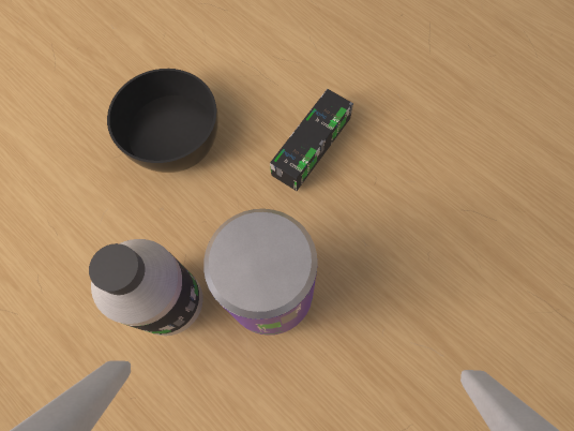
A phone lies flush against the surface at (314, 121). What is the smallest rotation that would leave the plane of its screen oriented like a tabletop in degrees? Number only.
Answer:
0
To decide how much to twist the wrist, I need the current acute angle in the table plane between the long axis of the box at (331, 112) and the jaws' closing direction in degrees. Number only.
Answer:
57
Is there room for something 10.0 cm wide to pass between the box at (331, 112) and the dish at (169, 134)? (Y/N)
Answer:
N
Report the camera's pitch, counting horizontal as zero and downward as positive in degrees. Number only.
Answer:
69
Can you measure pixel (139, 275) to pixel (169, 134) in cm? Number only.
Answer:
20.1
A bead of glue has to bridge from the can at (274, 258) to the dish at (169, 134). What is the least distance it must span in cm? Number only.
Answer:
10.0
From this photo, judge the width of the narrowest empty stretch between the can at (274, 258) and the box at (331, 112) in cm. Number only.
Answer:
6.1
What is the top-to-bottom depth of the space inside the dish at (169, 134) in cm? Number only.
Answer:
3.1
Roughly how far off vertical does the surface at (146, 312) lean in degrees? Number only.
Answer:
34
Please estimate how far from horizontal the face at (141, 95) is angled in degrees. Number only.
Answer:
75
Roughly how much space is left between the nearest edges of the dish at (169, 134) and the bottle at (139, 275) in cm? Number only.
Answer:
8.6
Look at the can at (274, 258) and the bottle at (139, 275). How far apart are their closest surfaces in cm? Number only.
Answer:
2.2
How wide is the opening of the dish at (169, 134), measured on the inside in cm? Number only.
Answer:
9.5
